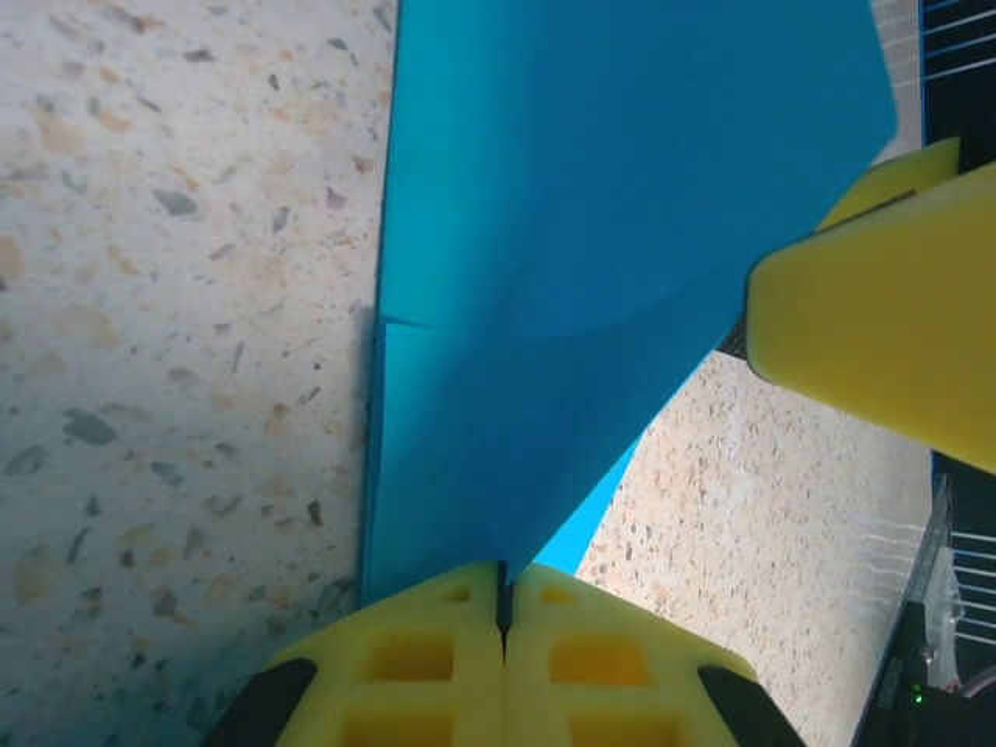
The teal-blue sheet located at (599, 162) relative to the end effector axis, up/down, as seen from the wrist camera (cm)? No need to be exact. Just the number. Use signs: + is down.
-6

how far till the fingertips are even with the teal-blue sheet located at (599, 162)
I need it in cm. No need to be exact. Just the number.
4

